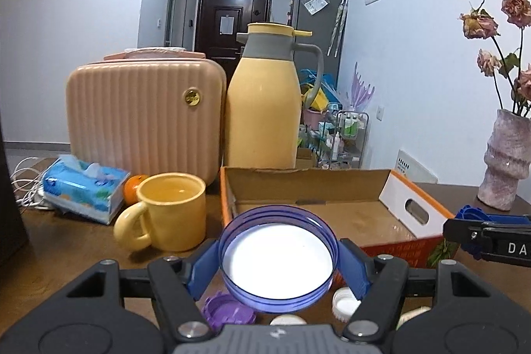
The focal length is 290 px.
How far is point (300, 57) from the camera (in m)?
2.883
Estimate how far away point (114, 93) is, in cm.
43.3
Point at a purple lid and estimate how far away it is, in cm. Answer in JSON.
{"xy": [221, 309], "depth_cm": 27.6}
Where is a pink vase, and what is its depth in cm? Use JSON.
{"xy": [508, 157], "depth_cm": 53.2}
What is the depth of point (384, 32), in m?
1.816
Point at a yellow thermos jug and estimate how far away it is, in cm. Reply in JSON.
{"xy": [264, 99], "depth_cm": 47.7}
